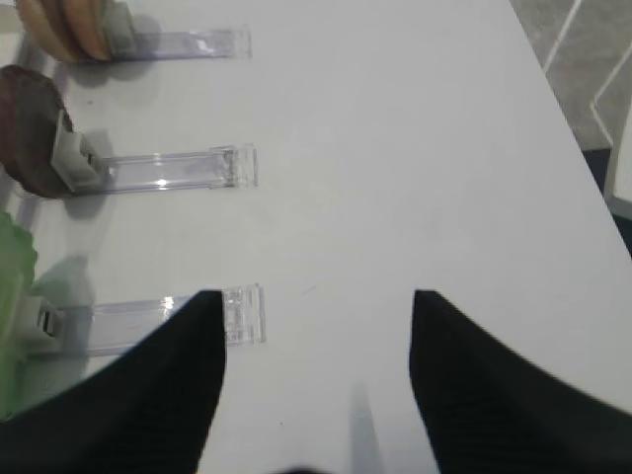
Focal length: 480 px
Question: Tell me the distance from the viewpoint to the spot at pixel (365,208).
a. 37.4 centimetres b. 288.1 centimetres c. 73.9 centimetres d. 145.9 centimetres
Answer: a.

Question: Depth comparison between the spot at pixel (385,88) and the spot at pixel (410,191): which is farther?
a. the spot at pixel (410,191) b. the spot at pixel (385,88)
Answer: b.

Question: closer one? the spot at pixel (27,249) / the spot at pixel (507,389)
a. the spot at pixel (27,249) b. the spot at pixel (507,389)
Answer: b.

